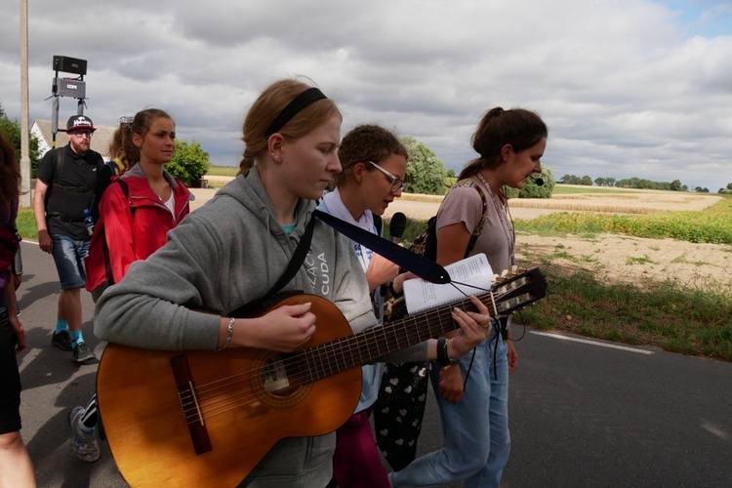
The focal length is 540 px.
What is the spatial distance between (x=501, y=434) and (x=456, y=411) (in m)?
0.33

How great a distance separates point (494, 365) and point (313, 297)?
1.17 m

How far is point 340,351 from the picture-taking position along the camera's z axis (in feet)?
5.76

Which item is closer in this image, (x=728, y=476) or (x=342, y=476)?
(x=342, y=476)

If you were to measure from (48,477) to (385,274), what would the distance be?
8.07 ft

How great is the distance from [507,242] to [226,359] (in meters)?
1.46

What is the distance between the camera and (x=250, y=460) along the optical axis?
163cm

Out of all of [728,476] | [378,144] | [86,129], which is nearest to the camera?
[378,144]

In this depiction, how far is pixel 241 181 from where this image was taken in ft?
5.58

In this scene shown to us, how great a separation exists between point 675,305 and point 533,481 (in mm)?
5058

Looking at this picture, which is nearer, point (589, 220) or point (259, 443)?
point (259, 443)

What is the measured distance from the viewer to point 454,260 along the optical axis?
2.39m

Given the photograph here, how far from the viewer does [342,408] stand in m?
1.77

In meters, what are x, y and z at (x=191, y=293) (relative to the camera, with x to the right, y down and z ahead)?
(-0.48, 0.13, 1.48)

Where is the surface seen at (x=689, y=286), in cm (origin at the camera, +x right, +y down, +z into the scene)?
(543, 71, 909)

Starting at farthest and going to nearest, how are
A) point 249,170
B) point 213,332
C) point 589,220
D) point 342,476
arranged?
1. point 589,220
2. point 342,476
3. point 249,170
4. point 213,332

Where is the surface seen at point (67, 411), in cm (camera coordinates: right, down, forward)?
(-226, 127, 410)

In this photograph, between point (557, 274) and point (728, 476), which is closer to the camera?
point (728, 476)

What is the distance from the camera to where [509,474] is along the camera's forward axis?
3.41 metres

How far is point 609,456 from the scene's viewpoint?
3.67 m

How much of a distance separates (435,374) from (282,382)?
100 cm

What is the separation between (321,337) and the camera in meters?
1.75

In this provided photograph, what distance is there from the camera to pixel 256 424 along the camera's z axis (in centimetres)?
166
